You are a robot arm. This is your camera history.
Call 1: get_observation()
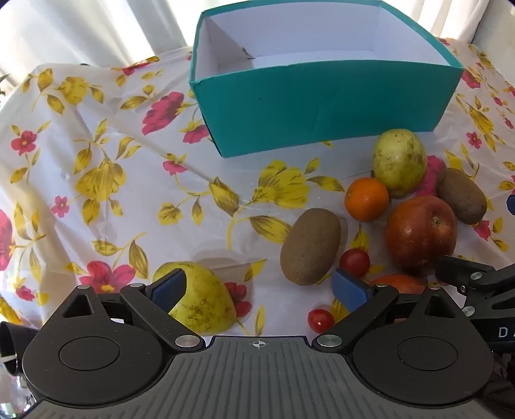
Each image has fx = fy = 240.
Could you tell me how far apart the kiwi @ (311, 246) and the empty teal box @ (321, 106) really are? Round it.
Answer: 0.13 m
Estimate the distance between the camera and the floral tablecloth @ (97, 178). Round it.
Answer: 0.27 m
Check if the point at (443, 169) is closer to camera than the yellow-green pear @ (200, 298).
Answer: no
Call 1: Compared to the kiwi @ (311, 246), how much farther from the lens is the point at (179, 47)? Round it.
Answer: 0.20 m
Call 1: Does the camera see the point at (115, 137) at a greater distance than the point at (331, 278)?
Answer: yes
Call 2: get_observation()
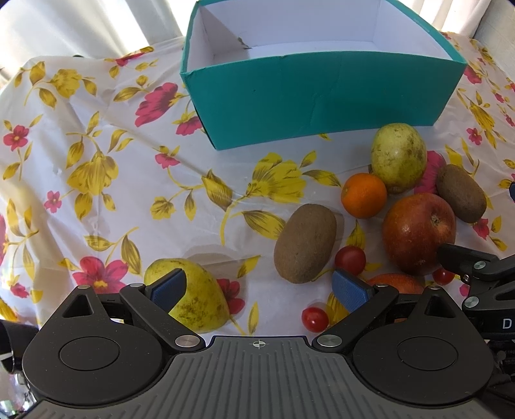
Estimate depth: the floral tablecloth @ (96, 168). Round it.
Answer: 0.26 m
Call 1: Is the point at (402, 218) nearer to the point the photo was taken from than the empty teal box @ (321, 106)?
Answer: yes
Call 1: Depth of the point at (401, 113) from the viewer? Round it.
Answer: 0.22 m
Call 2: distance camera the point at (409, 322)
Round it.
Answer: 0.06 m
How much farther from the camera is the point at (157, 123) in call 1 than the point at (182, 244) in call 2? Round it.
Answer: 0.08 m
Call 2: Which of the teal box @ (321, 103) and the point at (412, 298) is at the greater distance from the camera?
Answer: the teal box @ (321, 103)
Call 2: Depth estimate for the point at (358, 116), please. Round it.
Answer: 0.22 m
